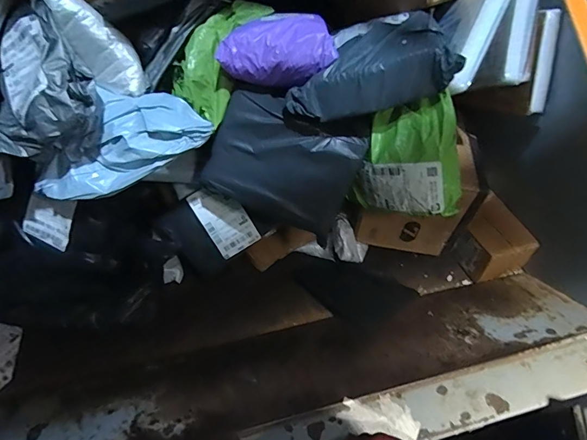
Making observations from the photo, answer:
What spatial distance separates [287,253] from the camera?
2.460ft

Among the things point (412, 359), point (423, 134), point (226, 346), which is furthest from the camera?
point (226, 346)

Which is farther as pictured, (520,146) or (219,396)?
(520,146)

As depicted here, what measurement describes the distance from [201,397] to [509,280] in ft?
1.885

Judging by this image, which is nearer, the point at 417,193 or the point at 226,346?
the point at 417,193

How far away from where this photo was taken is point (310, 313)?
2.270 ft

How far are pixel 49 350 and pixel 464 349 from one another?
67.9cm

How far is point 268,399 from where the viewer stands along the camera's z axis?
52.4 cm

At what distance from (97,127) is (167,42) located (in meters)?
0.149

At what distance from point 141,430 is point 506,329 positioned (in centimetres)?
54.4

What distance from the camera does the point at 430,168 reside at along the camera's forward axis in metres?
0.493

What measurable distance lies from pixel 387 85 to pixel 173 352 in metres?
0.520

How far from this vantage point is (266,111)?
53.9 centimetres

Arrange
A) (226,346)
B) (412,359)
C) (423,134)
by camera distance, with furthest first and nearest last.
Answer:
(226,346) → (412,359) → (423,134)

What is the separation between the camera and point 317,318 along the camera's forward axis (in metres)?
0.686

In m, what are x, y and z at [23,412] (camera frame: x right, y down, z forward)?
(-0.386, 0.275, 0.551)

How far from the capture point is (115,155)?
1.673ft

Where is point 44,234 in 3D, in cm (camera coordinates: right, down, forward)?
(-39.7, 2.4, 61.4)

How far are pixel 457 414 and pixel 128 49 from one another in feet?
2.077

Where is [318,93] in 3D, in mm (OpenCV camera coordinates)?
(32, -159, 484)

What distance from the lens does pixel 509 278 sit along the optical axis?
0.719 metres

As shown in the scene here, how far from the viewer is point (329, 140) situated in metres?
0.542
